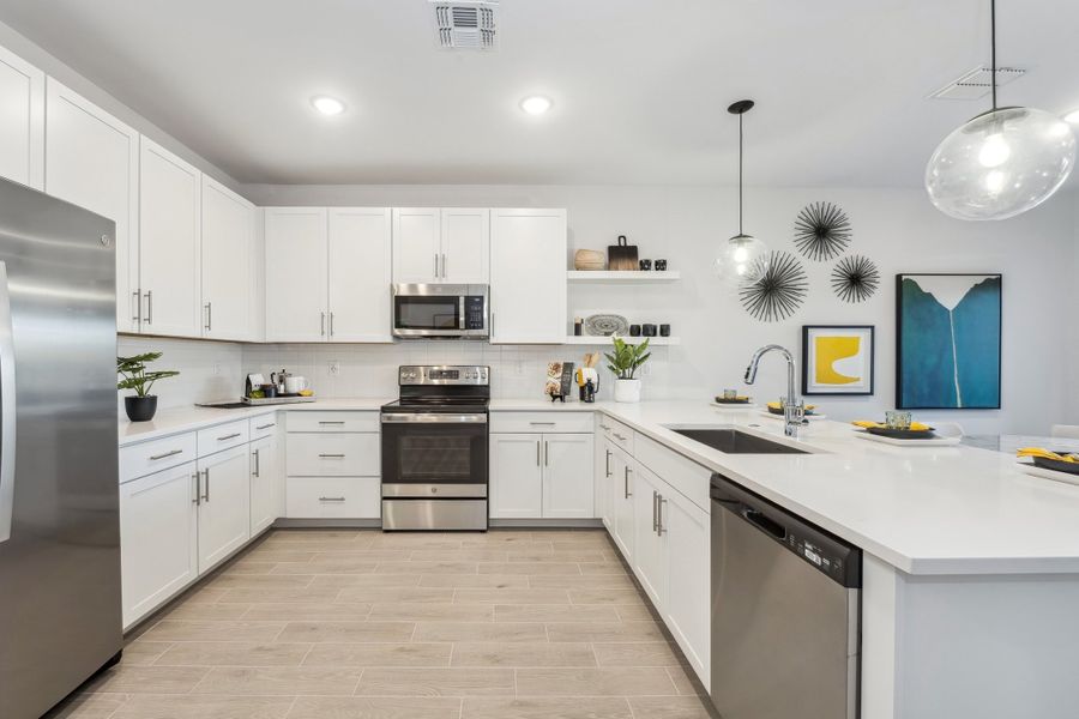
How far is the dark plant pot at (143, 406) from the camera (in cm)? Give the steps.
Edges: (124, 405), (157, 405)
Actual size ≈ 16.7 cm
Size in the image = 157 - 124 = 33 px
Focal length ≈ 490 px
Distance from the camera = focal length × actual size / size in the image = 490 × 16.7 / 33 = 248.0 cm
